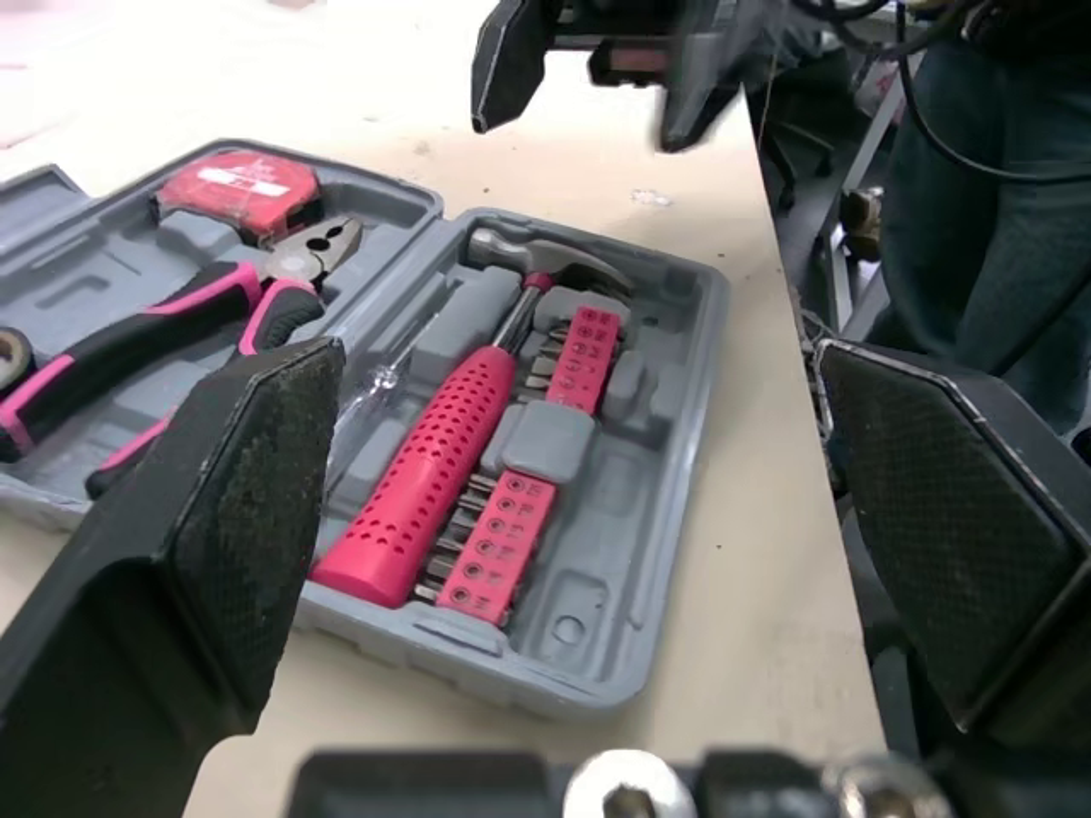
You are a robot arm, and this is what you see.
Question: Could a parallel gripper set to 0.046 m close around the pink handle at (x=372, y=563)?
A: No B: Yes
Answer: B

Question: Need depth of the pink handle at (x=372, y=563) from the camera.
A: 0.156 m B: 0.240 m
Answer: A

